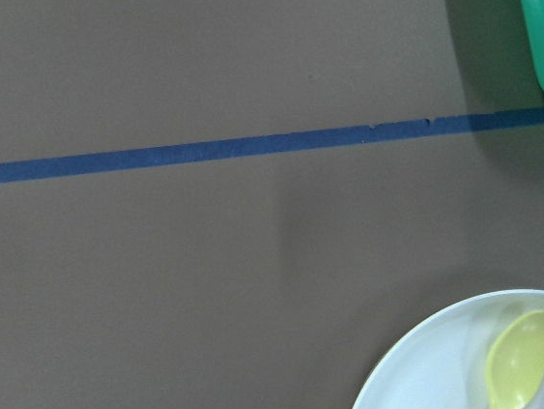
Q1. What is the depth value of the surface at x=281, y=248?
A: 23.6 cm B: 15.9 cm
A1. A

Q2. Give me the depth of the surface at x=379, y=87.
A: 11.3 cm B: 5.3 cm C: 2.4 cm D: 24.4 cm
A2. D

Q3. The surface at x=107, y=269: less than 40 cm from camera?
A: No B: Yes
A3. B

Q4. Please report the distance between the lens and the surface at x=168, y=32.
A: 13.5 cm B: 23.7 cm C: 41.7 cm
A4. B

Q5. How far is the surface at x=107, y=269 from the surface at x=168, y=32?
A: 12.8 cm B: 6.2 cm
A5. A

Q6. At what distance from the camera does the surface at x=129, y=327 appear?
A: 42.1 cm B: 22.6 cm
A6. B

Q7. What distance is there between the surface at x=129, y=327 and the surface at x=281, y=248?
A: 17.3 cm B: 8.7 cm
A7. B

